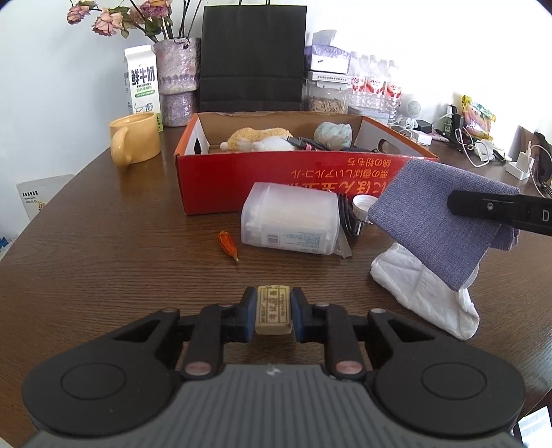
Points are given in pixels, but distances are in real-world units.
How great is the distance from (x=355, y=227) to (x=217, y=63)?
526mm

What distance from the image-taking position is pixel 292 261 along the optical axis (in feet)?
0.74

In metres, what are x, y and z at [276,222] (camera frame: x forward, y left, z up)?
(0.213, -0.001, 0.007)

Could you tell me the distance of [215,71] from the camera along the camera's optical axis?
0.53 m

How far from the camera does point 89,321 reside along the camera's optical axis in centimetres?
15.7

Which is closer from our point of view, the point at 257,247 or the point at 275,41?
the point at 257,247

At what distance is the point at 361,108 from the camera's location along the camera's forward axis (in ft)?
1.98

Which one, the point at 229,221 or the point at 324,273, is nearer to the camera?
the point at 324,273

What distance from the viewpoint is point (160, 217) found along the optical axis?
272mm

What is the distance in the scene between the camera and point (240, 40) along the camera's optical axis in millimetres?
488

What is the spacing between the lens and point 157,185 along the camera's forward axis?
1.097 ft

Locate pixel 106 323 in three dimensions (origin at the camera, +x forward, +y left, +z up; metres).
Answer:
(0.158, 0.130, -0.072)

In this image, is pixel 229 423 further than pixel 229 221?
No

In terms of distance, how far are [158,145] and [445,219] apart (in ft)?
1.52

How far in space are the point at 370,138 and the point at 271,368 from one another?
18.60 inches

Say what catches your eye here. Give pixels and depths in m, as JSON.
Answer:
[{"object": "small tan eraser", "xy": [273, 309], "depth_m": 0.126}, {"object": "white cloth", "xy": [424, 293], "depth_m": 0.183}, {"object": "yellow mug", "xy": [135, 141], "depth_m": 0.377}, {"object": "lifted purple cloth pouch", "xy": [438, 221], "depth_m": 0.161}, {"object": "small orange dried petal", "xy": [228, 244], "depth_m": 0.224}, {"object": "bench", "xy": [114, 262], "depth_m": 0.211}]

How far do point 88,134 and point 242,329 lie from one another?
919 mm

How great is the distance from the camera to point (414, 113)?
0.65 meters
